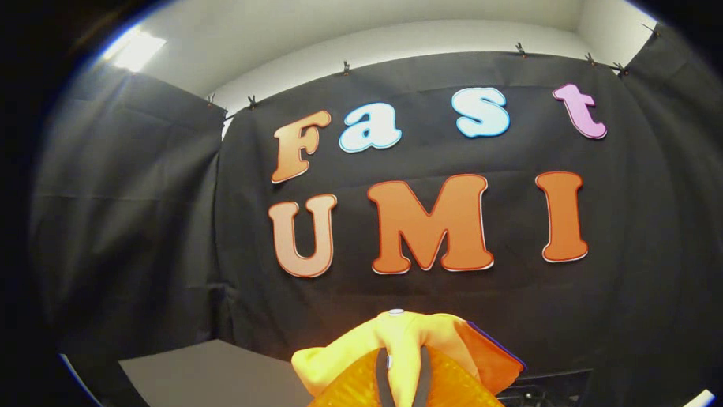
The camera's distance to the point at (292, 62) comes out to 62.1 inches.
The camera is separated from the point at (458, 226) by 27.6 inches.
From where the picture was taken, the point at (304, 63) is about 59.2 inches away.
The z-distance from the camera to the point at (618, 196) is 20.1 inches.
